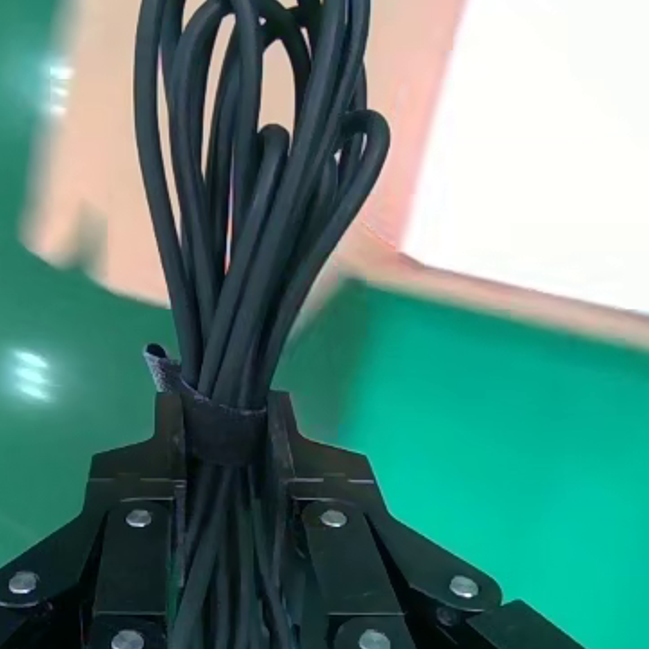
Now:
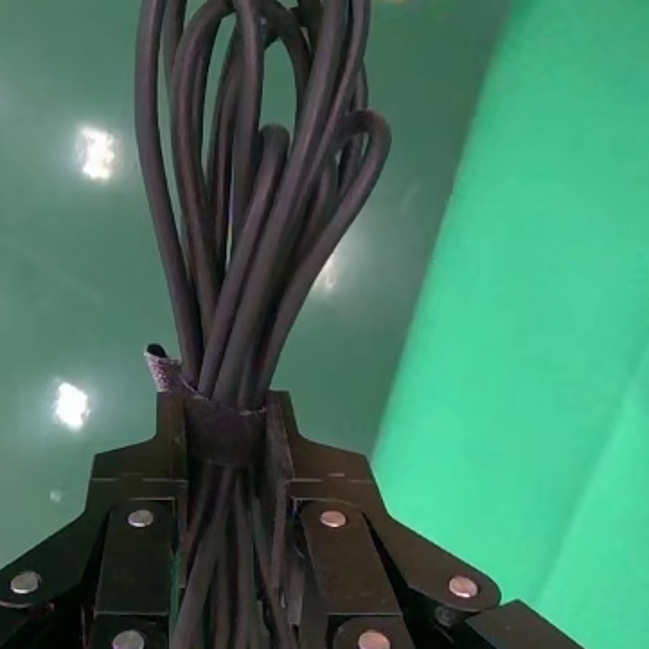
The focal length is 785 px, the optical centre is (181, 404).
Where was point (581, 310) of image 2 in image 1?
hidden
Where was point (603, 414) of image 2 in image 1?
out of view
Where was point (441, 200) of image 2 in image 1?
hidden
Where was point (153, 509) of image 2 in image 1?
on the gripper
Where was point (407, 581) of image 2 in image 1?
on the gripper
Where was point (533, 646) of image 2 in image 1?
on the gripper
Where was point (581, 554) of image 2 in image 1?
out of view
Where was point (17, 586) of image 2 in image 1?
on the gripper
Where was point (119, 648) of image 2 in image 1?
on the gripper
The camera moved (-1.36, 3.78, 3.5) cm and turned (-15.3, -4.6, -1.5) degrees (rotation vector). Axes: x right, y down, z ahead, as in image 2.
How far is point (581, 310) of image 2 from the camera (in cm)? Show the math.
Match in image 1: hidden, so can't triangulate
Estimated depth ≈ 37.4 cm
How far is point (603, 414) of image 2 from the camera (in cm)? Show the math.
Match in image 1: out of view, so can't triangulate
Estimated depth ≈ 37.9 cm
